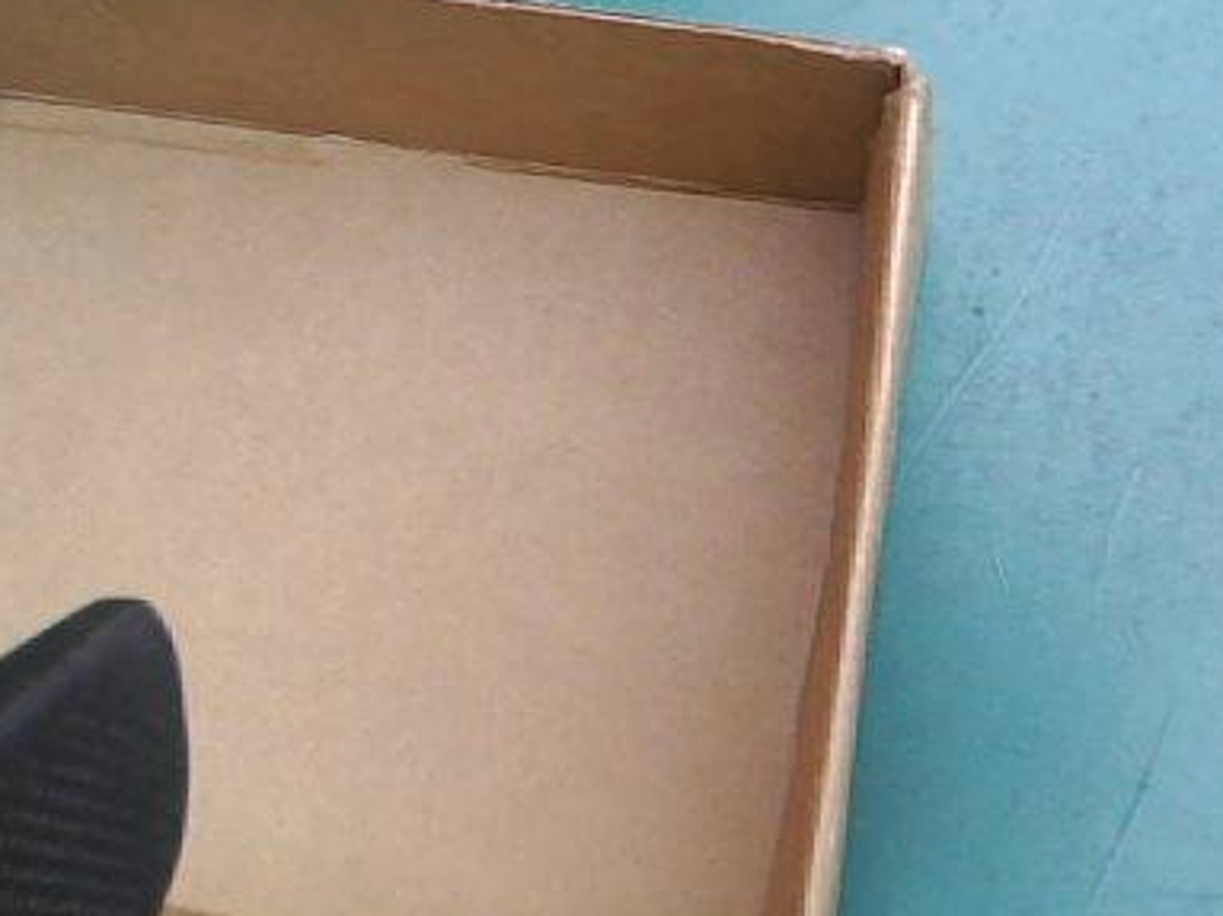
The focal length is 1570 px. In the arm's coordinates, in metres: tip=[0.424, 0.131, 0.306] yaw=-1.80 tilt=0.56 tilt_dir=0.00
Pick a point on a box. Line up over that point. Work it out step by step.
Box: at (439, 339)
Where the gripper would land: (890, 645)
Offset right in the picture ≈ -0.103 m
Offset up in the picture ≈ 0.066 m
Picture right, in the arm's axes = (cos(yaw), sin(yaw)) = (cos(-1.80), sin(-1.80)) = (-0.227, -0.974)
Picture up, in the arm's axes = (-sin(yaw), cos(yaw)) = (0.974, -0.227)
Move = offset right × picture right + offset up × picture up = -0.103 × (-0.227, -0.974) + 0.066 × (0.974, -0.227) = (0.088, 0.085) m
Target = tip + move = (0.424, 0.131) + (0.088, 0.085) = (0.512, 0.216) m
Length of the move = √(0.088² + 0.085²) = 0.122 m
Lined up before the move (within 0.02 m)? 0.122 ≥ 0.02, so no
